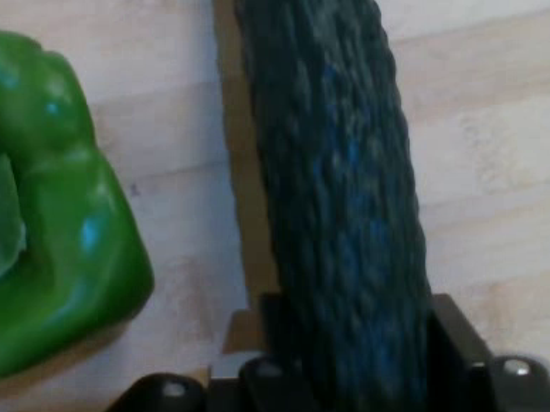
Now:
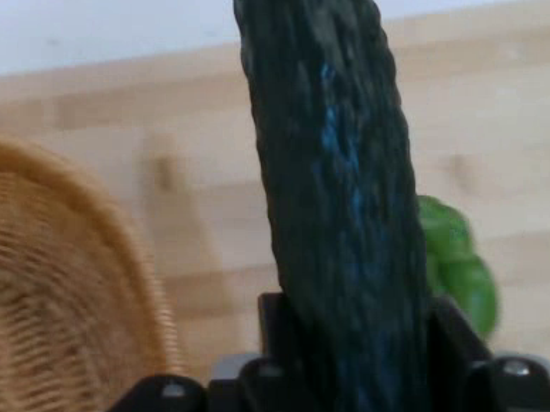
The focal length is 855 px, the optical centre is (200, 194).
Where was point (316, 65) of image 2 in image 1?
moved
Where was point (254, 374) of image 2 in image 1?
on the gripper
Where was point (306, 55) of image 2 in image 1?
moved
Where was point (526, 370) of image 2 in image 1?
on the gripper
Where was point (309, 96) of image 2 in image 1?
moved
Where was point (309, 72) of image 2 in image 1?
moved
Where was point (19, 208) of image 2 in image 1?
out of view
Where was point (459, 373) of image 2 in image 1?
on the gripper
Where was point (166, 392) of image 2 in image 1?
on the gripper
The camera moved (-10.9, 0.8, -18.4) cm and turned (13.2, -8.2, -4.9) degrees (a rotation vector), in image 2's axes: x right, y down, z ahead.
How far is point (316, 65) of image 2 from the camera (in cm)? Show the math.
Match in image 1: it moved, so can't triangulate
Depth by eye ≈ 15.2 cm
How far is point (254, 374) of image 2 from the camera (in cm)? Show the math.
Match in image 1: it moves with the camera, so can't triangulate
Depth by eye ≈ 13.3 cm
